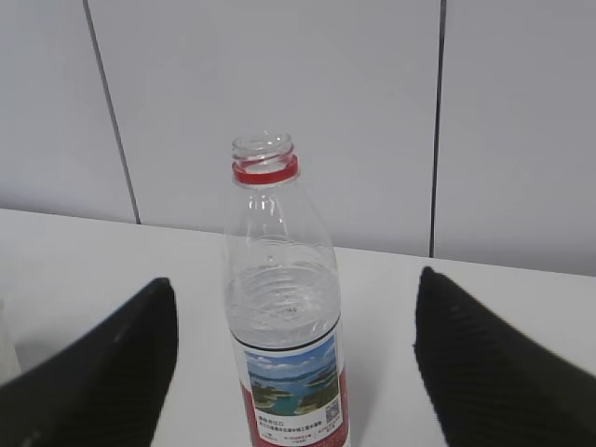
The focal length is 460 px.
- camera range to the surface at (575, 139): 17.5 inches.
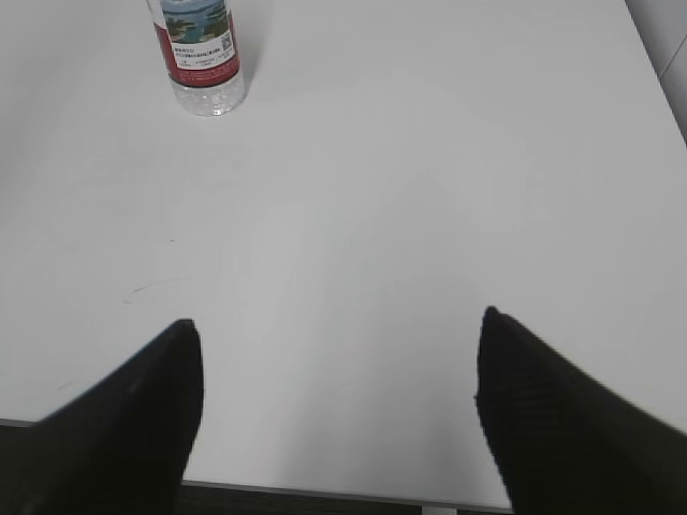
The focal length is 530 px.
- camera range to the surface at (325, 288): 15.1 inches.
